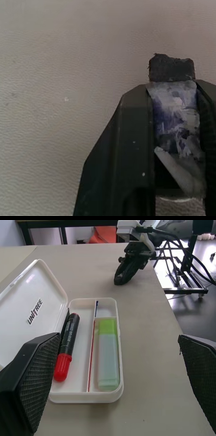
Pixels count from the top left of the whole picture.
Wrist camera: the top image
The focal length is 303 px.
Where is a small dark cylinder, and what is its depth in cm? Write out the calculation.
Position in the image: (172, 69)
Edges: (148, 67), (194, 67)
Span in pixels = 194 - 148 = 46 px
True span ≈ 1.4 cm
Distance = focal length · true span / span in pixels = 303 · 1.4 / 46 = 9.2 cm
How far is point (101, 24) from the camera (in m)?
0.128
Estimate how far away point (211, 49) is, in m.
0.117
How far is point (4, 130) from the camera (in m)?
0.105
